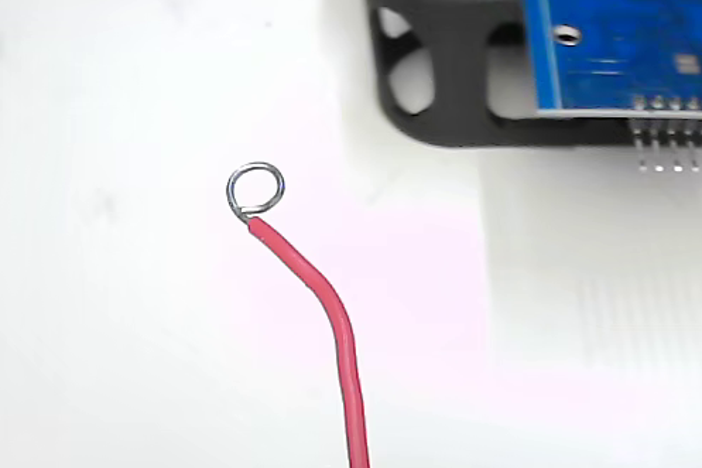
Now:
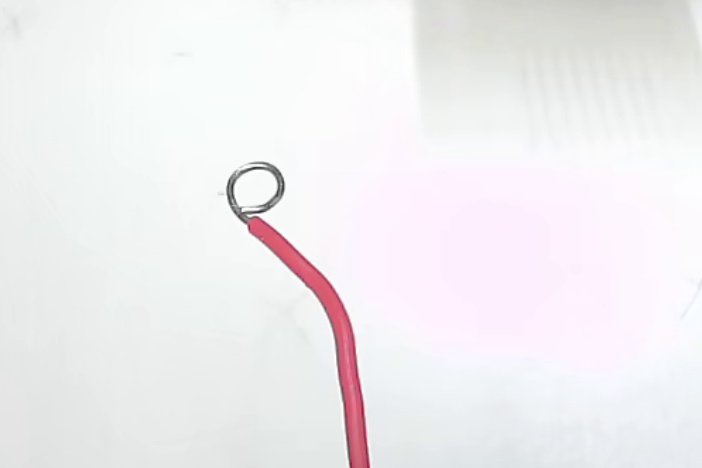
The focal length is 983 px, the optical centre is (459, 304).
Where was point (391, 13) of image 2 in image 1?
[462, 210]
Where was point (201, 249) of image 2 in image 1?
[294, 430]
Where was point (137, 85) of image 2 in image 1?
[229, 268]
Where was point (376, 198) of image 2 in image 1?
[449, 391]
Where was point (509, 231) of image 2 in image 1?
[565, 423]
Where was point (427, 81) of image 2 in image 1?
[494, 279]
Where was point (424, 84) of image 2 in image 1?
[491, 282]
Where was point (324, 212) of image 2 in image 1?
[403, 402]
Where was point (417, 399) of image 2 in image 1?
out of view
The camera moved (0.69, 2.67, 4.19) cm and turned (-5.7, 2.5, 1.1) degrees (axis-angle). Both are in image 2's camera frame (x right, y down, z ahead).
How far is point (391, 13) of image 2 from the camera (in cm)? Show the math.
Match in image 1: (462, 210)
Lens distortion: too large to triangulate
Estimated depth ≈ 30.7 cm
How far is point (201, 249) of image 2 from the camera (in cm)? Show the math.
Match in image 1: (294, 430)
Lens distortion: too large to triangulate
Estimated depth ≈ 26.9 cm
